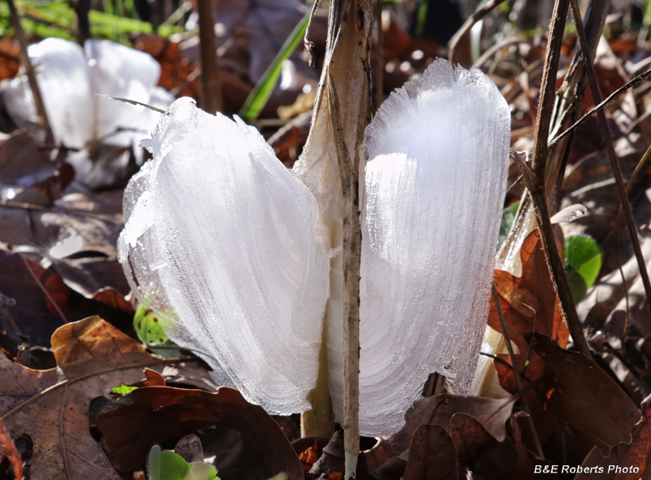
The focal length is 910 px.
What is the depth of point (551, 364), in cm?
26.1
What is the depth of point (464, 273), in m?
0.224
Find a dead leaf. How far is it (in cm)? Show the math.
Position in the image: (441, 417)
Opposite edges: (366, 451), (511, 399)
Size in pixels = sqrt((511 - 366)^2 + (451 - 399)^2) = 154 px
Actual size ≈ 4.4 cm
Depth = focal length * actual size / size in pixels = 910 * 4.4 / 154 = 26.0 cm
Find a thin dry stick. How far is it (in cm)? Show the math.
Position in the image: (515, 369)
Opposite edges: (492, 283), (541, 457)
Size in pixels = sqrt((541 - 492)^2 + (457 - 283)^2) = 181 px
Actual size ≈ 5.0 cm
Depth = focal length * actual size / size in pixels = 910 * 5.0 / 181 = 25.1 cm
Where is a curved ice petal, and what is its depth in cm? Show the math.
Position in the image: (428, 236)
Opposite edges: (392, 431), (454, 70)
Size in pixels = sqrt((454 - 392)^2 + (431 - 70)^2) = 366 px
Actual size ≈ 9.2 cm
Depth = focal length * actual size / size in pixels = 910 * 9.2 / 366 = 22.9 cm
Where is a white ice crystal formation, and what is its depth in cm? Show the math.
Position in the image: (288, 279)
Opposite edges: (128, 276), (500, 217)
Size in pixels = sqrt((500 - 128)^2 + (276 - 217)^2) = 377 px
Actual size ≈ 9.6 cm
Depth = focal length * actual size / size in pixels = 910 * 9.6 / 377 = 23.2 cm
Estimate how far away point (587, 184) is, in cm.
38.4
